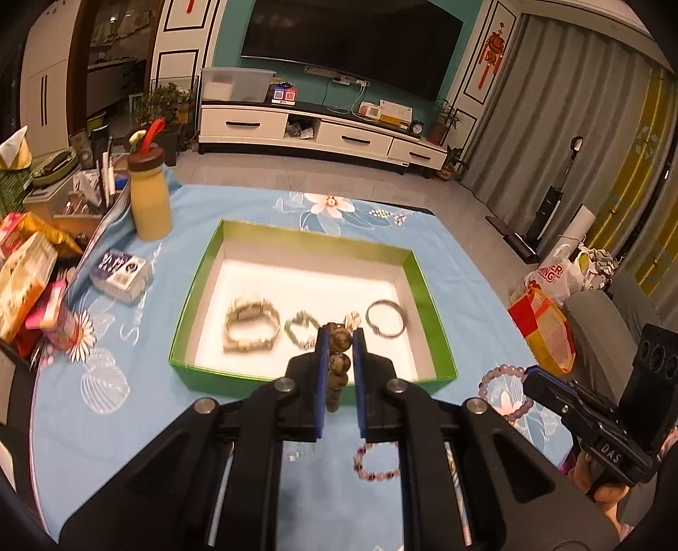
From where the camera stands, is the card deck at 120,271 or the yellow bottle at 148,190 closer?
The card deck
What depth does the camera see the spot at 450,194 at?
2.211 meters
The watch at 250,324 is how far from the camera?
0.295 meters
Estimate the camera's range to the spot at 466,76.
1.755 meters
